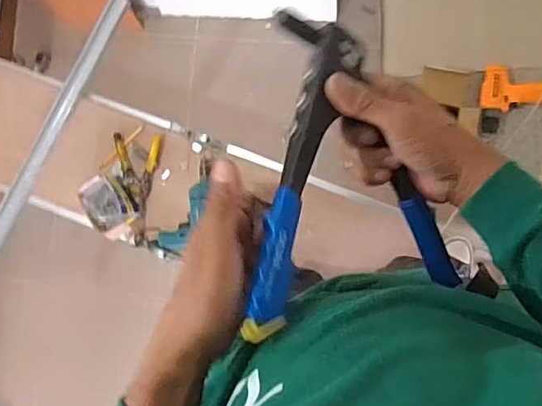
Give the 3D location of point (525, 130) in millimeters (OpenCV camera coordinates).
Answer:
(662, -189, 1376)

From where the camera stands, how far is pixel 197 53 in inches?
90.01

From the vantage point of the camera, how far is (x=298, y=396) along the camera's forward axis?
0.31 meters

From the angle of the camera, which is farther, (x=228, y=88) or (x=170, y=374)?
(x=228, y=88)

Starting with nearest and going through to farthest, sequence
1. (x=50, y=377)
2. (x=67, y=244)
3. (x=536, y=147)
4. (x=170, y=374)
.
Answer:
(x=170, y=374)
(x=536, y=147)
(x=67, y=244)
(x=50, y=377)

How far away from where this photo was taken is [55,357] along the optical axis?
92.82 inches

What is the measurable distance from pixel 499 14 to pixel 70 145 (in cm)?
122.5

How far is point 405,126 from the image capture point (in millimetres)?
415

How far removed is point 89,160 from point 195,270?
1208mm

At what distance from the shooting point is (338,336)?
1.129 feet

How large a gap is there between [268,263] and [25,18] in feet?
7.80

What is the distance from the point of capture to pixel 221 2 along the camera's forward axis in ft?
7.13

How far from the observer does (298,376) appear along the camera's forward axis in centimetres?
32.6

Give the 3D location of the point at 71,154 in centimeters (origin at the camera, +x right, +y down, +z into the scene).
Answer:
(-54.8, -13.3, 147.7)

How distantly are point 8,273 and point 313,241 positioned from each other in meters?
1.41

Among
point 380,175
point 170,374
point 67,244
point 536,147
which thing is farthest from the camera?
point 67,244

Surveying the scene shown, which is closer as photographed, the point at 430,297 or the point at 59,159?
the point at 430,297

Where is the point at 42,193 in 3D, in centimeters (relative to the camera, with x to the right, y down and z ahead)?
(-63.4, -2.7, 149.6)

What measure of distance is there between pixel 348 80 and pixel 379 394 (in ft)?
0.77

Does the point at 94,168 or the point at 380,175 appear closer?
the point at 380,175

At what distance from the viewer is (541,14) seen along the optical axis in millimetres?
1412

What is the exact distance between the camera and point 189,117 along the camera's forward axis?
7.502 ft

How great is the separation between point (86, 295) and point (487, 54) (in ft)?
5.74
